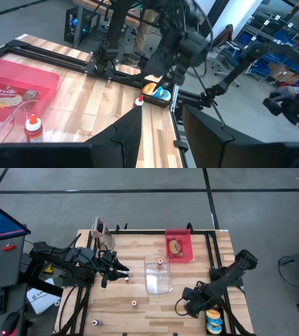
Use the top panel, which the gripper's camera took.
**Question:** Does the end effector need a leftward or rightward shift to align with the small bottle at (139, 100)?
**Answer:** left

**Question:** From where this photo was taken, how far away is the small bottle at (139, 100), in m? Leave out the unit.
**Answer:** 0.547

